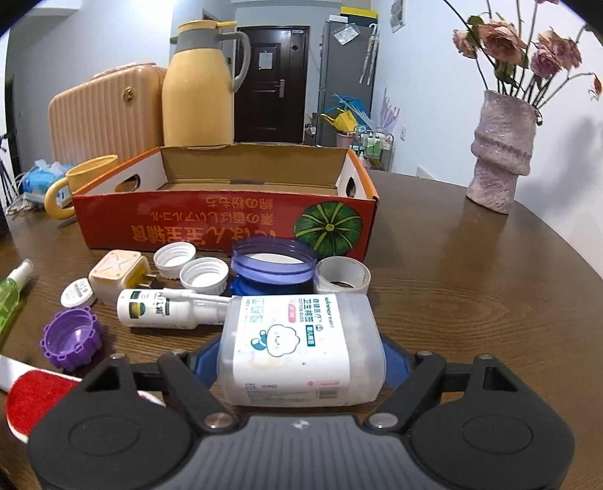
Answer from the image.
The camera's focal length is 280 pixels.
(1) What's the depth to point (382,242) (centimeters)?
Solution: roughly 31.7 cm
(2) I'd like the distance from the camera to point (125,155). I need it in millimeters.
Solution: roughly 441 mm
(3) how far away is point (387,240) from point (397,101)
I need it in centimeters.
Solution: roughly 193.0 cm
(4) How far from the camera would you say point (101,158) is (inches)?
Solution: roughly 14.3 in
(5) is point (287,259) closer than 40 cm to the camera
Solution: yes
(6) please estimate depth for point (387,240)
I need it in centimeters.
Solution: roughly 32.0 cm
